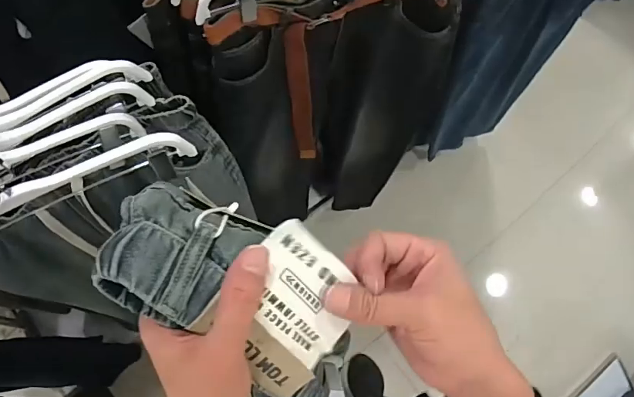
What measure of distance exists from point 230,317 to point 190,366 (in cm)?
3.8

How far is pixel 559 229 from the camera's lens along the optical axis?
160.7 centimetres

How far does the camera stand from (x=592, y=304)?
1514 millimetres

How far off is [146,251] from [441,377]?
0.197 metres

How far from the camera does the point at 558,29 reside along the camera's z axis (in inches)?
42.36

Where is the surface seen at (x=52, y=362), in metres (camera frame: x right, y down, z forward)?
(-0.831, 0.482, 1.258)

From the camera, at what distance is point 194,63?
67.0cm

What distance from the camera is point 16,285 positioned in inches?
23.23

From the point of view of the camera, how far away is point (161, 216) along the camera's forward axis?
0.265 m

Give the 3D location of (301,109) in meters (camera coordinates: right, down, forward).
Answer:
(-0.025, -0.157, 0.828)

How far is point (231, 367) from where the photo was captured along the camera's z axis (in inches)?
10.07

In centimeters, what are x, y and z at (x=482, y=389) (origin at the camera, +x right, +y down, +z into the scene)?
(11.1, 11.6, 27.6)

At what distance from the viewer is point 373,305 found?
0.280 m

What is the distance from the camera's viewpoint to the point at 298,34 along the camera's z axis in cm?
63.0
